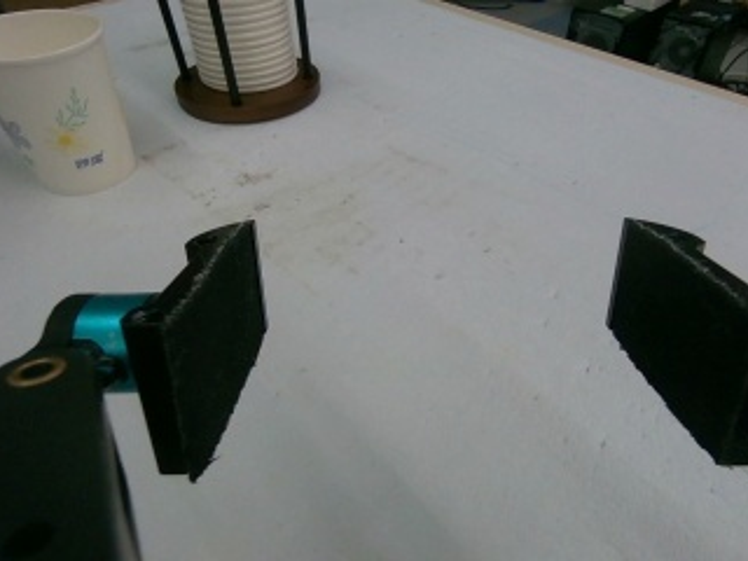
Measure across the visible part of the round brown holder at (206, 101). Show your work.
Real size ≈ 9.8 cm
Edge pixels: (179, 98), (319, 89)
Size in the image = √((319 - 179)² + (98 - 89)²) = 140 px
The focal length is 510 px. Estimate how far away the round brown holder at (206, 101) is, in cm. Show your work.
Depth = focal length × real size / size in the image = 510 × 9.8 / 140 = 35.7 cm
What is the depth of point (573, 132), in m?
0.353
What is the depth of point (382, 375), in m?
0.207
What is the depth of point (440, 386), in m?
0.203
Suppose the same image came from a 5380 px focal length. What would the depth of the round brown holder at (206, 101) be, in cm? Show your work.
Depth = focal length × real size / size in the image = 5380 × 9.8 / 140 = 376.6 cm
